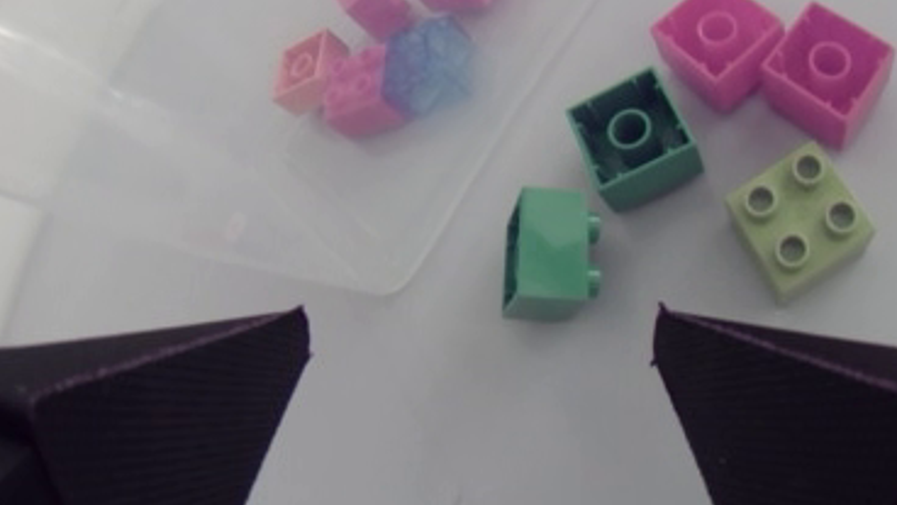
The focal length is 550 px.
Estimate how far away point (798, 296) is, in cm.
12.9
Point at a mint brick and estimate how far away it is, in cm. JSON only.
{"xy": [554, 252], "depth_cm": 14.4}
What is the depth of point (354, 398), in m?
0.193
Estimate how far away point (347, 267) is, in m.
0.218
